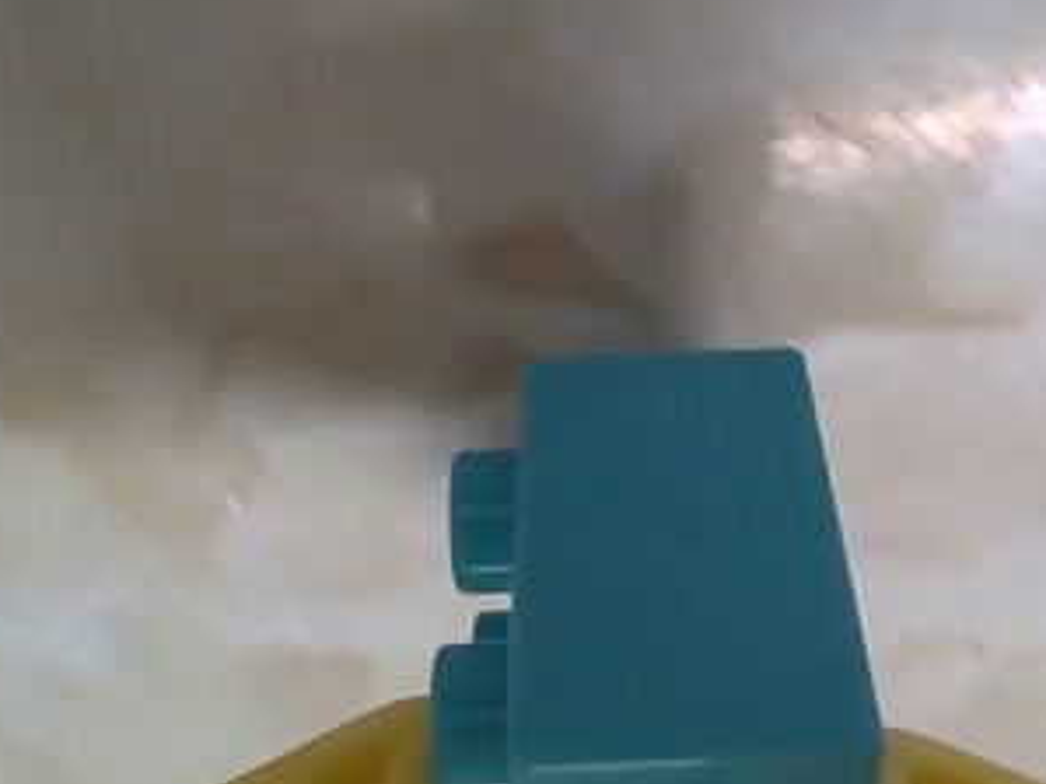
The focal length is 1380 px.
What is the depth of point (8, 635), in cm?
11.4
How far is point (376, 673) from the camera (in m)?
0.124
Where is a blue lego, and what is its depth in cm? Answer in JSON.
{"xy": [655, 733], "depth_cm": 7.1}
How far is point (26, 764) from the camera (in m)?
0.124
